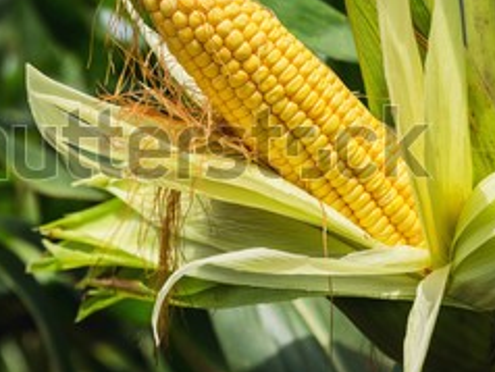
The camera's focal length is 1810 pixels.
(1) Tell me how far into the scene the corn cob sits, measured from the camera. I need it in mm.
Solution: 723 mm.
(2) Tell me the distance between the camera and the green husk leaf seen at (165, 163). I need it in mm.
Solution: 748 mm.
(3) Range to the spot at pixel (398, 65)? I need it in mm.
Solution: 719 mm.
(4) what depth is the spot at pixel (471, 113) at
I need it in mm.
Solution: 728 mm.
